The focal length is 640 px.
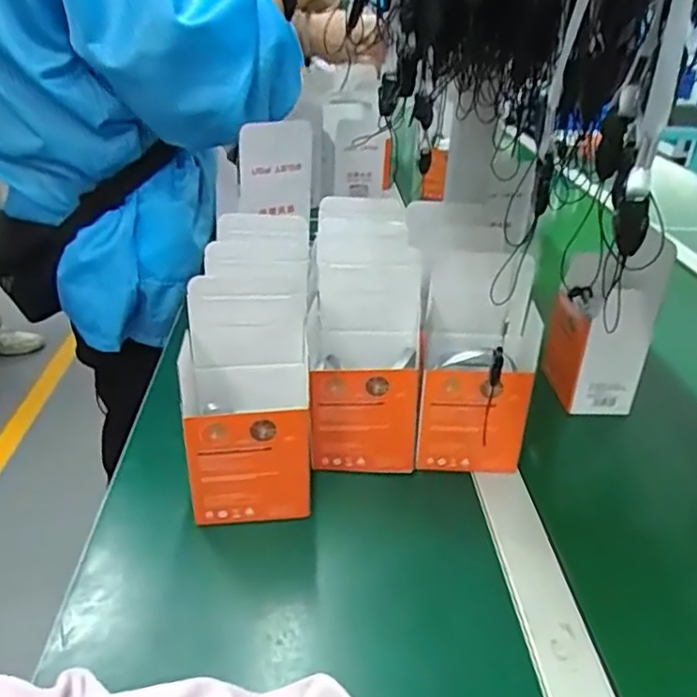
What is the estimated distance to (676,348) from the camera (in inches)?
34.39

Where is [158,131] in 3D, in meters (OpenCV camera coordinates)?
(-0.206, -0.235, 0.691)

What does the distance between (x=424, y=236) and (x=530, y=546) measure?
25.7 centimetres

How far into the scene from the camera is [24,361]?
84.52 inches

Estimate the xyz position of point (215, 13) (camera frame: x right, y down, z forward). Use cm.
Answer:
(-11.9, -29.8, 56.5)

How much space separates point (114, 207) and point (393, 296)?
404mm

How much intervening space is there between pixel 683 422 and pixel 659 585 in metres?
0.221

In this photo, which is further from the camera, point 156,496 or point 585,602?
point 585,602

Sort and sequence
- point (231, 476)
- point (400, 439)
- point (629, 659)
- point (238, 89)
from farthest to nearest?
point (629, 659) > point (238, 89) > point (400, 439) > point (231, 476)

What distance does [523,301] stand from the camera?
52.1cm

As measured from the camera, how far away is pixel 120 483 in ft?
1.672

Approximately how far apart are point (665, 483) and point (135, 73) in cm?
83.2

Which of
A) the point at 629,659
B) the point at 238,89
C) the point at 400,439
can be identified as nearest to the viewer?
the point at 400,439

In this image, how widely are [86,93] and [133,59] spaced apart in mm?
74

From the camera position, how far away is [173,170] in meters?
0.759

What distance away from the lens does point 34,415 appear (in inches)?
80.49

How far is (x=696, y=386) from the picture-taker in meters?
0.872

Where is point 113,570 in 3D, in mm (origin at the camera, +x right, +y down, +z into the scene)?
(-167, 157, 452)

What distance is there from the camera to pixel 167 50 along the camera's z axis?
570 millimetres

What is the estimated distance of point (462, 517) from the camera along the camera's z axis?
20.81 inches

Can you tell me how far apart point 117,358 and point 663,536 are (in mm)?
782

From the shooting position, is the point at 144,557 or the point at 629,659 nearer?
the point at 144,557

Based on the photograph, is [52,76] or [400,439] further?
[52,76]
